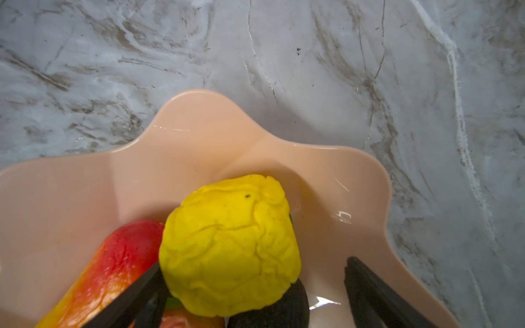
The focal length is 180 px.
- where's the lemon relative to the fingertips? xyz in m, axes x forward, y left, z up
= (-0.018, 0.011, 0.012)
